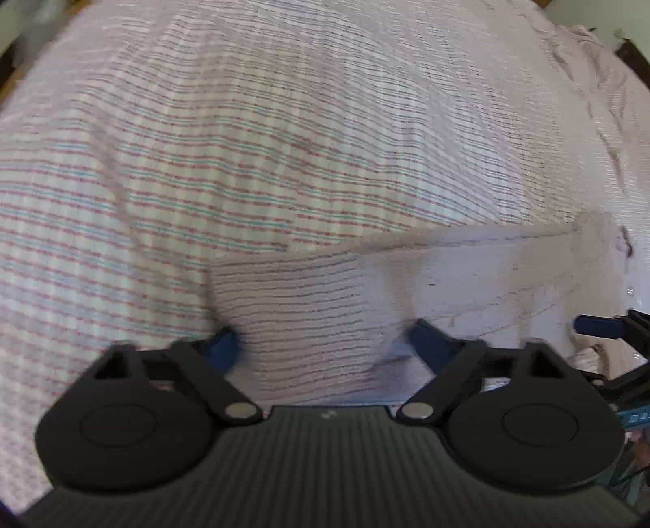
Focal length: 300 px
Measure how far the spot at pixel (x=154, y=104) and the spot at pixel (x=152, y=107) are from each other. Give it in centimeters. Best guess: 0.2 cm.
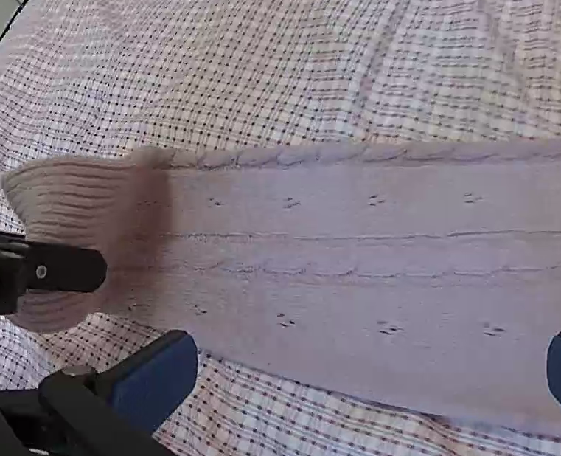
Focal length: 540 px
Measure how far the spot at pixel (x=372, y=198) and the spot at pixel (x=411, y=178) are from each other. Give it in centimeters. Best guess: 2.3 cm.
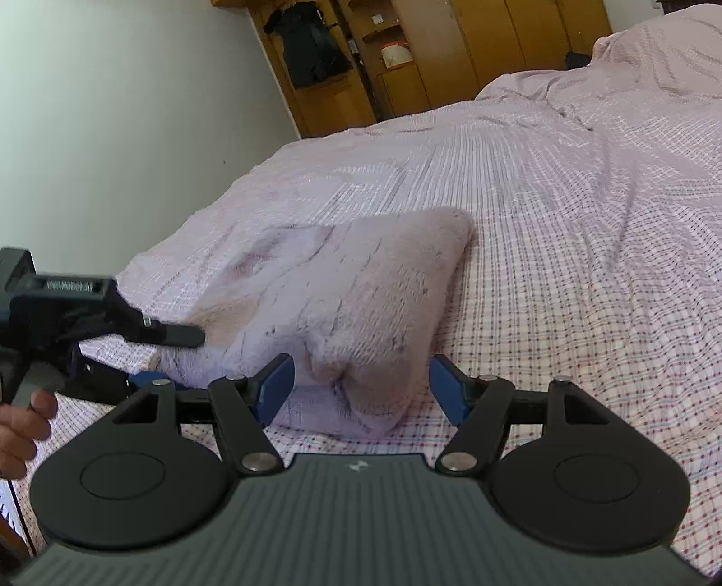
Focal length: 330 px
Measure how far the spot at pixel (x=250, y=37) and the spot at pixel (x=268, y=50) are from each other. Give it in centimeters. Best guess: 31.0 cm.
